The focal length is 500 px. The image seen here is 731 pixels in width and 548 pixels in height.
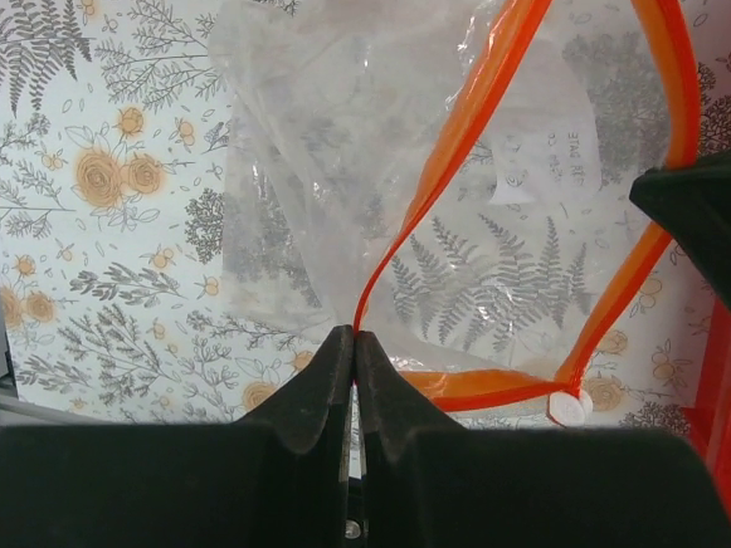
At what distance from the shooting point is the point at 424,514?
2.9cm

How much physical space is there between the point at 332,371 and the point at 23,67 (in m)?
0.401

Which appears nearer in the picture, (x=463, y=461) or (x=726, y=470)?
(x=463, y=461)

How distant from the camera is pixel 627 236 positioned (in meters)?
0.306

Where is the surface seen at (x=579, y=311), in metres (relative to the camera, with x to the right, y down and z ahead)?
(0.141, 0.024, 0.327)

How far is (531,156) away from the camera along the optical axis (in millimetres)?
305

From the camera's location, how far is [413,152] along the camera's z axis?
0.320 meters

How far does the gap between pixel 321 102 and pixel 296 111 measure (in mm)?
18

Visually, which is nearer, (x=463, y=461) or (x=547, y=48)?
(x=463, y=461)

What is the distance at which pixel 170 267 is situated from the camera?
15.20 inches

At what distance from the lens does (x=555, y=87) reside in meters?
0.291

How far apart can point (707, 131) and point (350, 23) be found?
218 millimetres

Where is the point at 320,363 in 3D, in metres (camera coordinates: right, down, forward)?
(-0.010, 0.020, 0.109)

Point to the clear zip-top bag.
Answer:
(331,162)

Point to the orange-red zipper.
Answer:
(469,137)

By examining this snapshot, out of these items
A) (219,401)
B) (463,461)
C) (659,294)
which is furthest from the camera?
(219,401)

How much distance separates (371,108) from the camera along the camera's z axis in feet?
1.041

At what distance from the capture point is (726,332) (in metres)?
0.289

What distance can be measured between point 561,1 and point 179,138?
0.857ft

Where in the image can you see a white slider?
(570, 409)
